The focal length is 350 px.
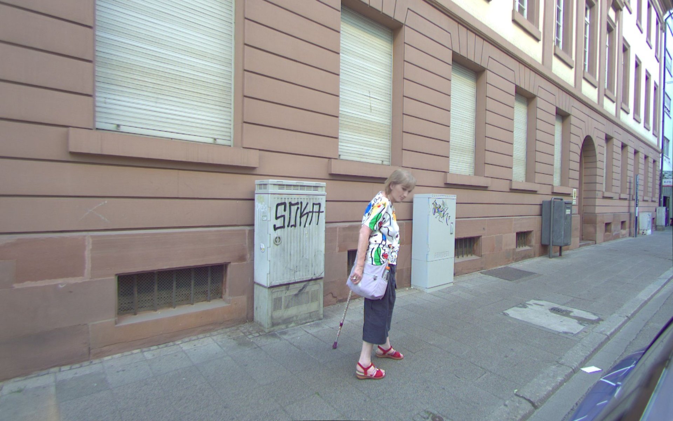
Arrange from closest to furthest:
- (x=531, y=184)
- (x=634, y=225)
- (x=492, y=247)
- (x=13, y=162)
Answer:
(x=13, y=162) → (x=492, y=247) → (x=531, y=184) → (x=634, y=225)

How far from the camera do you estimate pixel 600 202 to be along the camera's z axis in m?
12.7

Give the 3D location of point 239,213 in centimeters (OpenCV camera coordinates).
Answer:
(-100, 7, 375)

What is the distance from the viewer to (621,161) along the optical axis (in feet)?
47.9

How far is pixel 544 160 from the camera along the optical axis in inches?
366

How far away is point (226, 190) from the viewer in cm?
366

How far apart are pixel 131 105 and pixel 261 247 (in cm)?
180

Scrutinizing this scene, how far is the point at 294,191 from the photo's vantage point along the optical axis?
3738 mm

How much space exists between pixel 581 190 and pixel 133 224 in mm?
14897

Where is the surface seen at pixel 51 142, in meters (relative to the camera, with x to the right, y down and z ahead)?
(-2.20, -0.48, 2.72)

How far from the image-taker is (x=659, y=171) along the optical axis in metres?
21.1

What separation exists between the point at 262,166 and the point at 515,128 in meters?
6.61

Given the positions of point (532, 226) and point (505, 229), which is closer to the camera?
point (505, 229)

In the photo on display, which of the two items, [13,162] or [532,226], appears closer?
[13,162]

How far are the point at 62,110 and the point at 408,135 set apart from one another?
14.4 ft

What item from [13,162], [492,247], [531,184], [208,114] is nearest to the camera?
[13,162]

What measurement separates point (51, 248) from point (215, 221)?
4.37 feet

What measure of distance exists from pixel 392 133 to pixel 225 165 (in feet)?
9.77

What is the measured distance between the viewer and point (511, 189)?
7.96 meters

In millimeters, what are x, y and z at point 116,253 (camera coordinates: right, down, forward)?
(-1844, 390, 2975)

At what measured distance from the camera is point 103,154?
295 cm

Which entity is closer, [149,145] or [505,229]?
[149,145]

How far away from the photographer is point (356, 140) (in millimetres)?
5185
